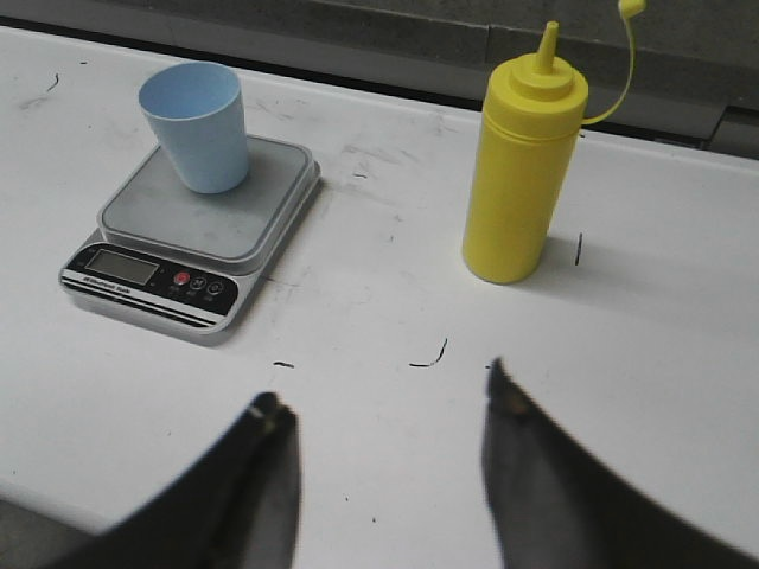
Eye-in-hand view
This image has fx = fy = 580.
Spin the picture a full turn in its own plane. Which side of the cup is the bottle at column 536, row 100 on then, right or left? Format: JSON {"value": "right"}
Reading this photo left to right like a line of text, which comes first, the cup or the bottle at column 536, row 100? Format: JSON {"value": "the cup"}
